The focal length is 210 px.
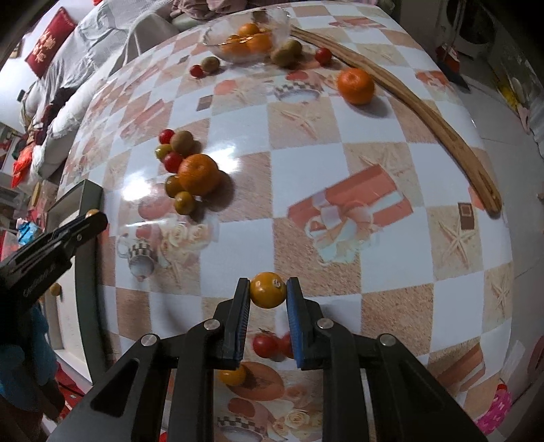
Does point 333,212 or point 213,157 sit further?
point 213,157

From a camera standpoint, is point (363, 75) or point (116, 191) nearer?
point (363, 75)

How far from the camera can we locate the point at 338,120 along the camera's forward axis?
17.2cm

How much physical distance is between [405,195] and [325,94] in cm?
13.1

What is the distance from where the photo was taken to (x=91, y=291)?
0.199m

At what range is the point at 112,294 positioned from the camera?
0.661 feet

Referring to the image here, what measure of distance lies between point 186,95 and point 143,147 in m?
0.093

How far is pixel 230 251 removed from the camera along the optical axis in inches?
6.81

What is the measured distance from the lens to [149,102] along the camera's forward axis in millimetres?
253

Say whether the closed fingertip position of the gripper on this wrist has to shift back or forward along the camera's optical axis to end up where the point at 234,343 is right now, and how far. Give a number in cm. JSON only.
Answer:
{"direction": "back", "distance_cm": 6.3}

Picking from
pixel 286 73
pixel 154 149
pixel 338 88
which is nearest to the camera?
pixel 338 88

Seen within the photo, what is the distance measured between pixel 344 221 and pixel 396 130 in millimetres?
111

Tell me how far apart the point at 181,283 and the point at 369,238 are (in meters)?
0.166

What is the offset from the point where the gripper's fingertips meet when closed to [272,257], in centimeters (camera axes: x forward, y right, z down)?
(3.5, 0.3, -1.7)

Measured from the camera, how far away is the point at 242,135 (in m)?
0.193

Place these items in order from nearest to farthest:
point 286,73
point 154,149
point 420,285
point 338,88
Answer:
point 420,285
point 338,88
point 286,73
point 154,149

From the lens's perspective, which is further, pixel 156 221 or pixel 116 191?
pixel 116 191

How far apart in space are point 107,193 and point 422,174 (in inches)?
14.98

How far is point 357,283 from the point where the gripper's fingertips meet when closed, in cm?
6.9

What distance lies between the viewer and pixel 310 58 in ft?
0.642

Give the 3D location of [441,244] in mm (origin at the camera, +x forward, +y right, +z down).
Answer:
(130, 146, 11)

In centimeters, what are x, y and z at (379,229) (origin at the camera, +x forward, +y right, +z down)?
(14.7, 8.9, -0.2)

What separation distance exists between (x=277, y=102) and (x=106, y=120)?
1.213 ft

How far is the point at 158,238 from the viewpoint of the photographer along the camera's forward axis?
0.194 metres

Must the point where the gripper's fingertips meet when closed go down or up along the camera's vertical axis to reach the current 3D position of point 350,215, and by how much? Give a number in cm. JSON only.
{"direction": "up", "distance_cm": 5.0}

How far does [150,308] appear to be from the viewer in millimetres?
184

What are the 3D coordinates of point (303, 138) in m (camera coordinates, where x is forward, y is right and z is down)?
(0.176, 0.033, -0.086)
